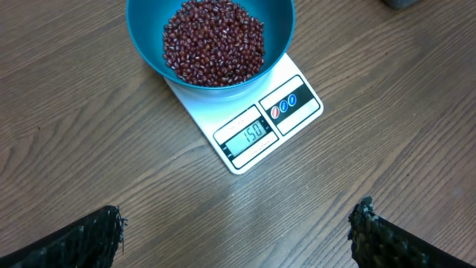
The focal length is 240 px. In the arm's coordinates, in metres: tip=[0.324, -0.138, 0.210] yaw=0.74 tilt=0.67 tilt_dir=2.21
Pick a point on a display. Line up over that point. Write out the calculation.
Display: at (250, 135)
Going straight down, the gripper lands at: (225, 196)
Error right in the image ≈ 0.029 m
Error up in the image ≈ 0.076 m
Image right, in the arm's axes = (cos(yaw), sin(yaw)) = (cos(0.74), sin(0.74)) = (0.738, 0.674)
Image up, in the arm's axes = (-sin(yaw), cos(yaw)) = (-0.674, 0.738)
Move = error right · image right + error up · image up = 0.029 · (0.738, 0.674) + 0.076 · (-0.674, 0.738) = (-0.030, 0.076) m
Goal = tip + move = (0.324, -0.138) + (-0.030, 0.076) = (0.294, -0.062) m
Distance to move = √((-0.030)² + 0.076²) = 0.082 m
Lined up before moving (within 0.02 m)? 0.082 ≥ 0.02, so no
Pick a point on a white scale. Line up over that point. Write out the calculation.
White scale: at (248, 117)
Going straight down, the gripper lands at: (225, 196)
Error right in the image ≈ 0.027 m
Error up in the image ≈ 0.097 m
Image right, in the arm's axes = (cos(yaw), sin(yaw)) = (cos(0.74), sin(0.74)) = (0.738, 0.674)
Image up, in the arm's axes = (-sin(yaw), cos(yaw)) = (-0.674, 0.738)
Move = error right · image right + error up · image up = 0.027 · (0.738, 0.674) + 0.097 · (-0.674, 0.738) = (-0.045, 0.090) m
Goal = tip + move = (0.324, -0.138) + (-0.045, 0.090) = (0.279, -0.048) m
Distance to move = √((-0.045)² + 0.090²) = 0.101 m
Lined up before moving (within 0.02 m)? 0.101 ≥ 0.02, so no
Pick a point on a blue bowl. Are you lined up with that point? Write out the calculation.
Blue bowl: at (149, 13)
Going straight down, the gripper lands at: (225, 196)
Error right in the image ≈ -0.087 m
Error up in the image ≈ 0.196 m
Image right, in the arm's axes = (cos(yaw), sin(yaw)) = (cos(0.74), sin(0.74)) = (0.738, 0.674)
Image up, in the arm's axes = (-sin(yaw), cos(yaw)) = (-0.674, 0.738)
Move = error right · image right + error up · image up = -0.087 · (0.738, 0.674) + 0.196 · (-0.674, 0.738) = (-0.196, 0.086) m
Goal = tip + move = (0.324, -0.138) + (-0.196, 0.086) = (0.128, -0.052) m
Distance to move = √((-0.196)² + 0.086²) = 0.214 m
Lined up (within 0.02 m)? 0.214 ≥ 0.02, so no
